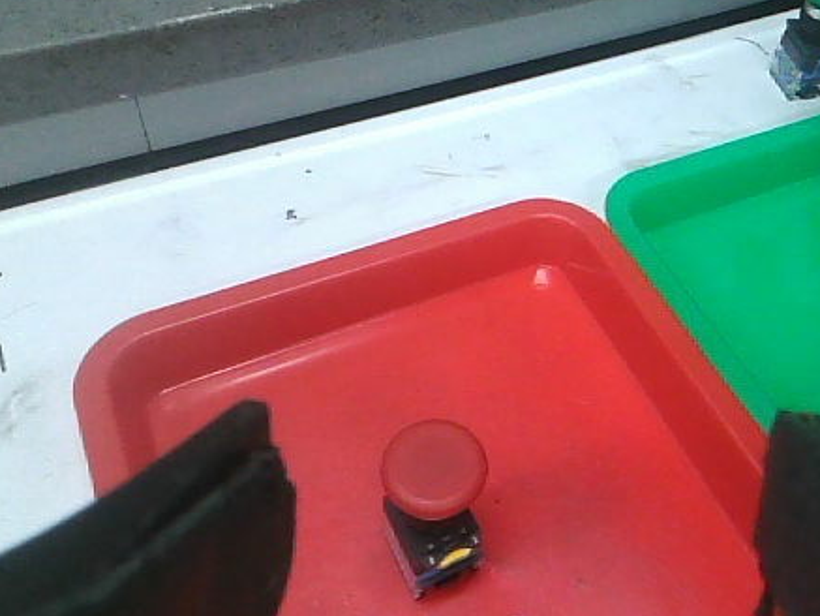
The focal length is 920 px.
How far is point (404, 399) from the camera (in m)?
0.433
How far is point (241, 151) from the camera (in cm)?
54.0
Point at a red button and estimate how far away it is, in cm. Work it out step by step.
Position in the image: (434, 462)
Edge pixels: (381, 470), (486, 470)
Size in the image = 486 - 381 = 105 px
Real size ≈ 3.7 cm
Depth = focal length · real size / size in the image = 920 · 3.7 / 105 = 32.4 cm
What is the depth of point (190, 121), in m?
0.518
